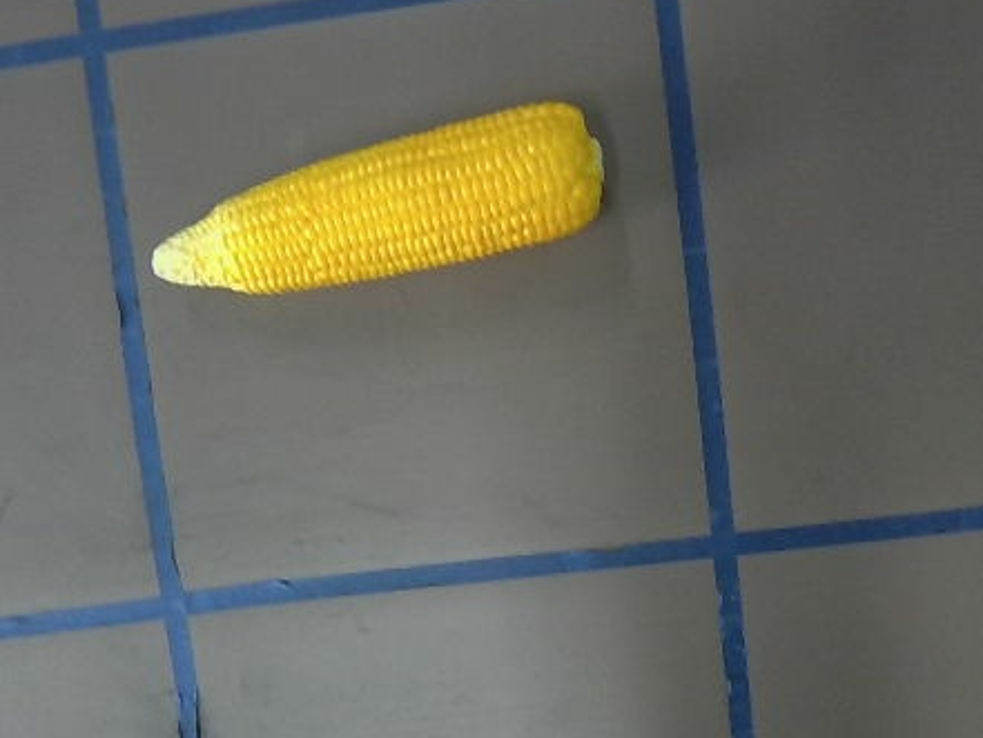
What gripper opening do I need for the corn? Best guess: 0.047 m.
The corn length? Approximately 0.182 m.
